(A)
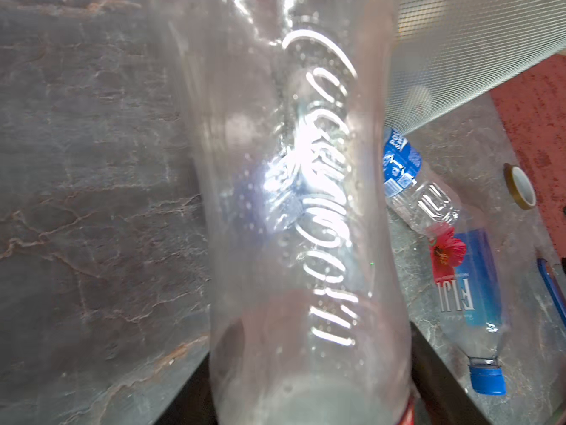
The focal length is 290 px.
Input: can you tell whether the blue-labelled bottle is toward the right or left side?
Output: right
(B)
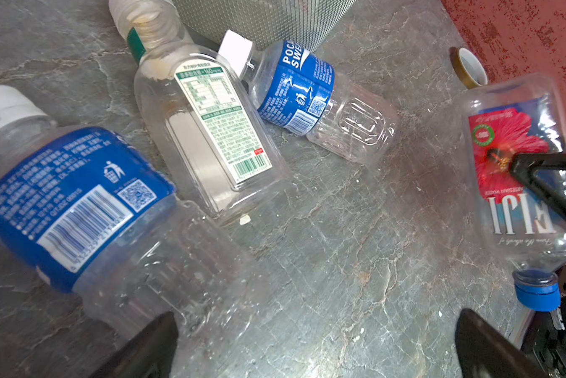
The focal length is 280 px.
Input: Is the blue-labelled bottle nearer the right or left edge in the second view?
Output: left
